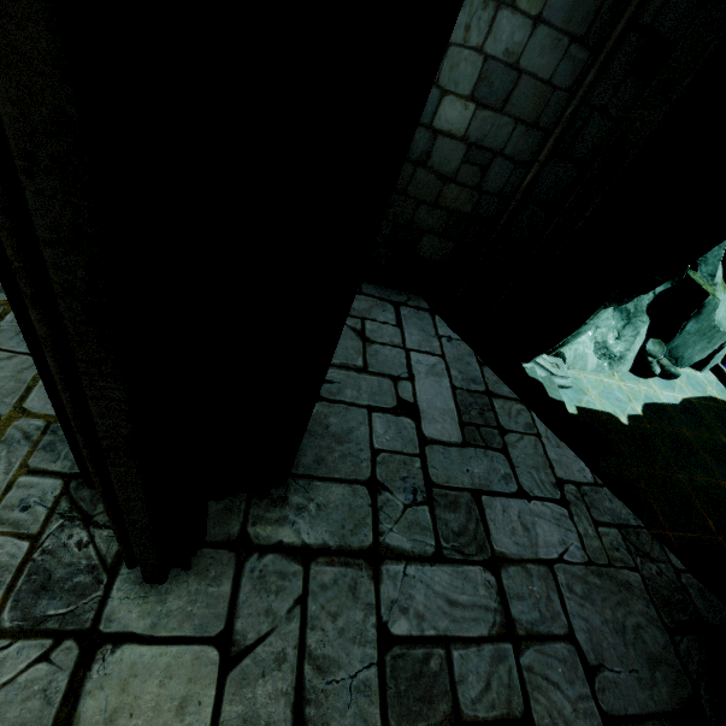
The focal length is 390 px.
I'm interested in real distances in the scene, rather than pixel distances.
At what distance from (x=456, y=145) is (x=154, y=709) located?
468 cm

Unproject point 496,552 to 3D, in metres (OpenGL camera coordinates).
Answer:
(1.04, -1.47, -2.95)

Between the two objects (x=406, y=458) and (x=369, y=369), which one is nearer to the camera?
(x=406, y=458)

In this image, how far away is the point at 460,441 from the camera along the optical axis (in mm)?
3597

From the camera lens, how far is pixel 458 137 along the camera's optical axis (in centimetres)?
374

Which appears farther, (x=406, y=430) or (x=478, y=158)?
(x=478, y=158)

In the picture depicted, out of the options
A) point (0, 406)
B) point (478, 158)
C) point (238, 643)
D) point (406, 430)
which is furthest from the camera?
point (478, 158)

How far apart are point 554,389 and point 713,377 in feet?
25.3

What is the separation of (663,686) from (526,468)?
5.56ft

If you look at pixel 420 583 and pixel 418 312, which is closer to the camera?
pixel 420 583

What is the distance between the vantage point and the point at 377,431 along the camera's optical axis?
11.1ft

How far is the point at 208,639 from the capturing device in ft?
6.86

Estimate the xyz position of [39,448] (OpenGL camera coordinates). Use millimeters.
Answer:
(-2043, -543, -2482)

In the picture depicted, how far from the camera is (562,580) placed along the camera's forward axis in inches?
116

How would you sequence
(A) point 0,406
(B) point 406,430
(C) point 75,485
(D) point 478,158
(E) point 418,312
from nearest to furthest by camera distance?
(C) point 75,485 < (A) point 0,406 < (B) point 406,430 < (D) point 478,158 < (E) point 418,312

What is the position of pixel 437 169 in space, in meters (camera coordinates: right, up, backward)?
(0.77, 1.98, -3.95)

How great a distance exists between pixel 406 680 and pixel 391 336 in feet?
9.91

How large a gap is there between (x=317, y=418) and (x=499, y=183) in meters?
3.10

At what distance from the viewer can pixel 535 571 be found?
2.92 metres

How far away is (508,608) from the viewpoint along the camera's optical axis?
2.67 m

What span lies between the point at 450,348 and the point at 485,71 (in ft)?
8.69

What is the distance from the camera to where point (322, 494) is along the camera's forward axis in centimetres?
284

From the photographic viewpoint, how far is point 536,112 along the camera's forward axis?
3.60 m
